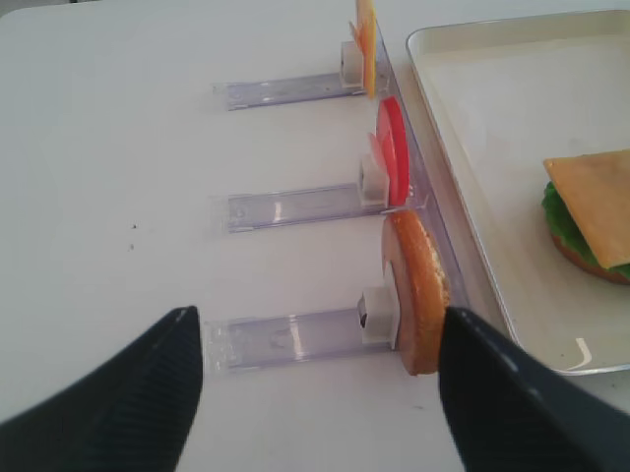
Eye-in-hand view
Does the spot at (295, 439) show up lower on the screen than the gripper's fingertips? Yes.
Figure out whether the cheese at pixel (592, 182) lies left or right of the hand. I'm going with right.
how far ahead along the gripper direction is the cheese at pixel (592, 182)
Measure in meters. Around 0.211 m forward.
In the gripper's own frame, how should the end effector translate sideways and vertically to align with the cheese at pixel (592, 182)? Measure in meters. It's 0.188 m right and 0.030 m down.
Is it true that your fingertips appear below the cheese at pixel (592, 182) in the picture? Yes.
